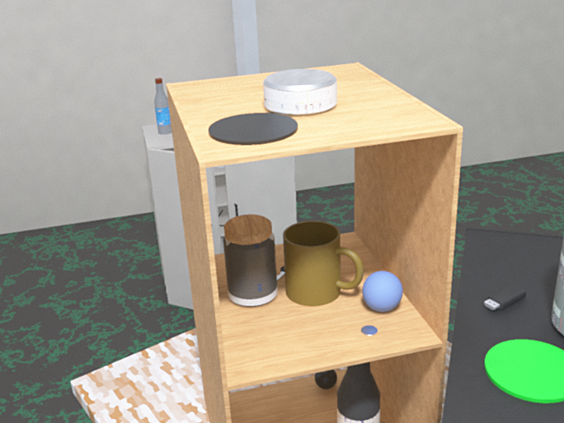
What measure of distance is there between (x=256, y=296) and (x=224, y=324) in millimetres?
56

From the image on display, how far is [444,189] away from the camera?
0.753 metres

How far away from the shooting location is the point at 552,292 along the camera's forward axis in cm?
76.0

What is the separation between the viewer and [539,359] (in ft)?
2.134

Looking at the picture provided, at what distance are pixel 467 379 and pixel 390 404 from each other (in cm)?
43.4

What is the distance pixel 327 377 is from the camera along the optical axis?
1137 millimetres

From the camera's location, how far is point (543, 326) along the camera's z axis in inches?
27.68

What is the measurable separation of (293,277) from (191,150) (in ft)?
0.888

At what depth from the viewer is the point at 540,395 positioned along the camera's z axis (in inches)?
23.84

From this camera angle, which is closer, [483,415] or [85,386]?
[483,415]

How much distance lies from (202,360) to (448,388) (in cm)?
50.6

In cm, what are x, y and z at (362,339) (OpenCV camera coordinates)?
(9.9, 15.7, 83.4)

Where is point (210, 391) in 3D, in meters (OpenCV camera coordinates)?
(-0.104, 0.261, 0.980)

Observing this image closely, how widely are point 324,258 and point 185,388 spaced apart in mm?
456

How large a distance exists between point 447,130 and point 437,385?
340 millimetres

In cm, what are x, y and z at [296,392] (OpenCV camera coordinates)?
(2.5, 30.8, 115.5)

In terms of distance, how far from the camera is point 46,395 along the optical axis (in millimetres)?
2515

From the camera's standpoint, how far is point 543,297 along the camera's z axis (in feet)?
2.465

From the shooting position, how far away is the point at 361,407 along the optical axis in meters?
0.916
